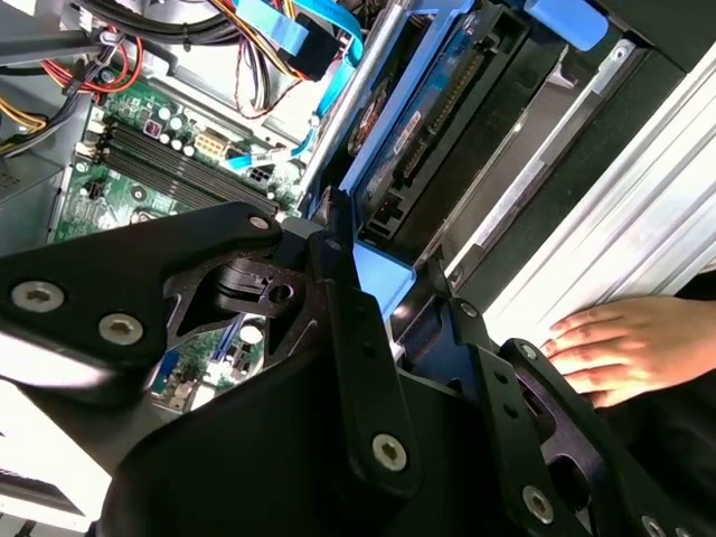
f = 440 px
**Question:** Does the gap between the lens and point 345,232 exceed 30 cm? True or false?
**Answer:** false

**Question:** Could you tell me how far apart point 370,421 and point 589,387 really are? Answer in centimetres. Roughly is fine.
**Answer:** 41

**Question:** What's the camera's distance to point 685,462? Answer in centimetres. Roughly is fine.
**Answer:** 59

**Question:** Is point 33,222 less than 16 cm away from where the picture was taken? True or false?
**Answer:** false

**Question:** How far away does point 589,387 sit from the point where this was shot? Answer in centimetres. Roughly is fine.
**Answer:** 40

